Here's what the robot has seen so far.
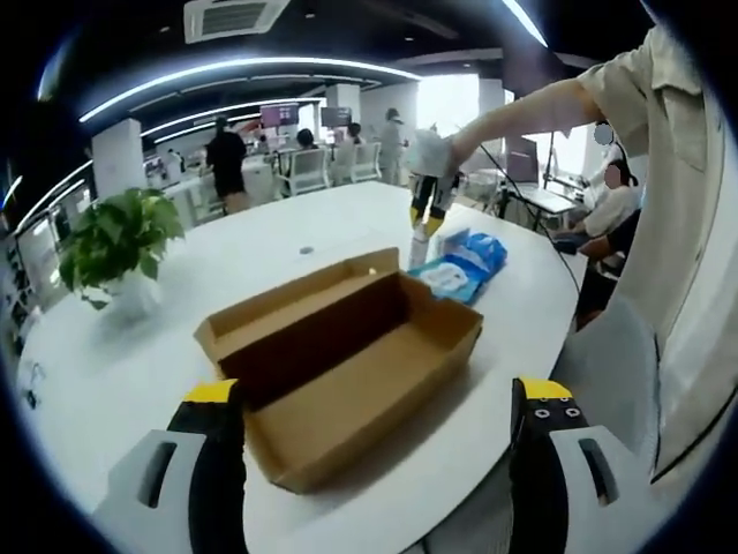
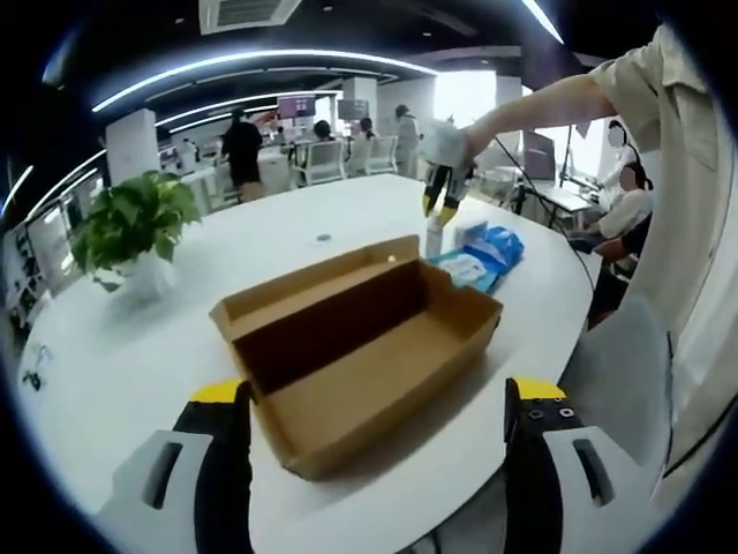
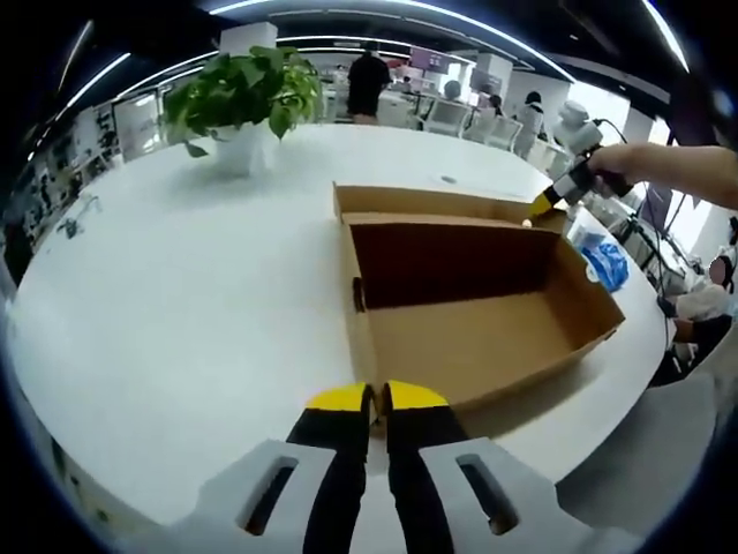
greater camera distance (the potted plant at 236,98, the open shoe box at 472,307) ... The potted plant.
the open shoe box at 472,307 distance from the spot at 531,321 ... 8.2 centimeters.
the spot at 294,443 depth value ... 6.1 centimeters.
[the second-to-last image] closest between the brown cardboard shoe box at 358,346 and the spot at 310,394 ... The spot at 310,394.
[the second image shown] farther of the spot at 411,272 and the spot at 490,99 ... The spot at 490,99.
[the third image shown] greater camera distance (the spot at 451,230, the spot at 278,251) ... The spot at 278,251.
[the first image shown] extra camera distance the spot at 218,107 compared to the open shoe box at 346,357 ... 359.7 centimeters.
